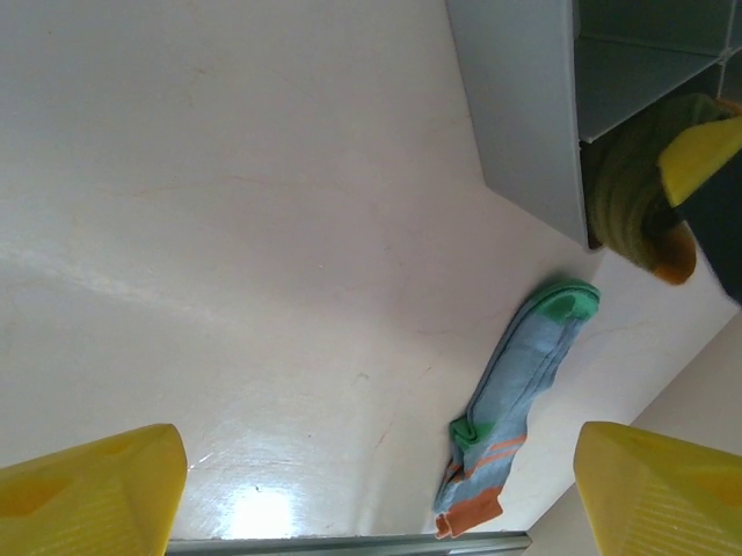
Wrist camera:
end effector lateral offset to the sock at x=488, y=434 ... right by 0.102 m
remaining stroke from the jaw tips to the sock at x=488, y=434 ... 0.237 m
